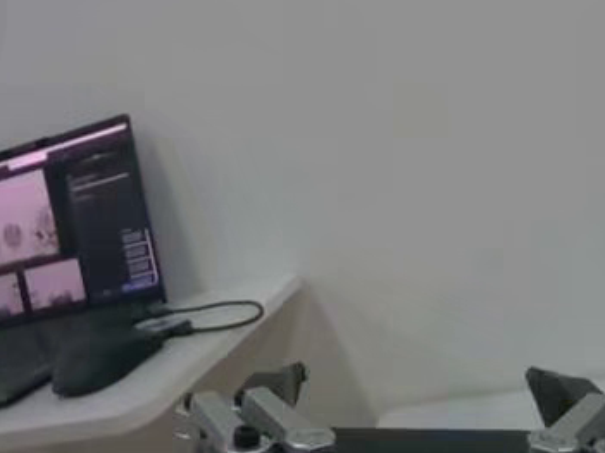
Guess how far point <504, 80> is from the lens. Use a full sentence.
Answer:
Point <504, 80> lies at roughly 24.2 inches from the camera.
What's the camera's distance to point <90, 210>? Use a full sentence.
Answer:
From the viewpoint of this photo, point <90, 210> is 32.0 inches away.
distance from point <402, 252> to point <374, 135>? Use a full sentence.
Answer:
From point <402, 252> to point <374, 135> it is 5.8 inches.
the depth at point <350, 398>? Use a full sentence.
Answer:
The camera sees point <350, 398> at a depth of 29.9 inches.
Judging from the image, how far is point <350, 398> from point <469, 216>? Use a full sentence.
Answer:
The vector from point <350, 398> to point <469, 216> has a length of 11.7 inches.
